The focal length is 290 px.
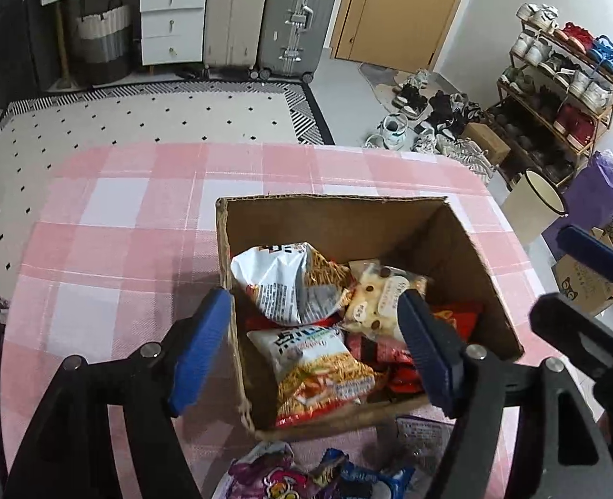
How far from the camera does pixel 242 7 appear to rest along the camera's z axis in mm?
1311

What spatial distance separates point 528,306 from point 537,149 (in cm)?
172.0

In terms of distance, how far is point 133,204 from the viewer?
353mm

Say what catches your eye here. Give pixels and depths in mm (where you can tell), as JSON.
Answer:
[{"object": "pale wrapper", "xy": [422, 436]}, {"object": "purple candy bag", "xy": [270, 488]}, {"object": "pink checked tablecloth", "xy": [122, 220], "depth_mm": 335}, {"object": "blue biscuit packet", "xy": [370, 493]}, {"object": "pale bun packet", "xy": [378, 297]}]

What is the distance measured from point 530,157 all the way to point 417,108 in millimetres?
872

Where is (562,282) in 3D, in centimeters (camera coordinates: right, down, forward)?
(149.2, 25.4, 122.9)

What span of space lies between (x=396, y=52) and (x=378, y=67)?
0.773 ft

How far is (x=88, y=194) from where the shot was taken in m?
0.343

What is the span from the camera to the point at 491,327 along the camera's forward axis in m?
0.242

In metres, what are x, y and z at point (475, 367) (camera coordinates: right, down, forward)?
(0.047, 0.035, 0.069)

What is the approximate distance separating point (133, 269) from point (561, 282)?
6.378ft

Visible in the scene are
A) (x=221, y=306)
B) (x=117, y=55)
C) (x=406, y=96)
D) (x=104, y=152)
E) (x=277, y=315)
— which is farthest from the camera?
(x=406, y=96)

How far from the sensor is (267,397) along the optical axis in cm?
25.7

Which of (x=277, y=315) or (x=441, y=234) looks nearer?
(x=277, y=315)

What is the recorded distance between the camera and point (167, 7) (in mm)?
1161

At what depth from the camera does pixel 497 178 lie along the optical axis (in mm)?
1626

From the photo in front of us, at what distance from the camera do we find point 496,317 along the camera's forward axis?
0.777 ft

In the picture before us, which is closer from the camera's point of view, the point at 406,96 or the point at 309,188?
the point at 309,188
